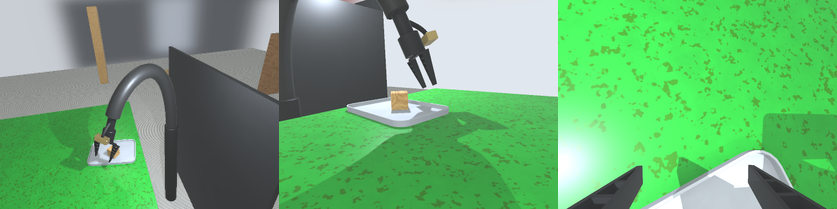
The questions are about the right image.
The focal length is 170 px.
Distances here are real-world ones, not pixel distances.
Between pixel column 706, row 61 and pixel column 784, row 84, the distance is 11.2 centimeters.
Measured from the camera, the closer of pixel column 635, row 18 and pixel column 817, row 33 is pixel column 635, row 18.
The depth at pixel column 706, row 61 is 20.9 centimeters.
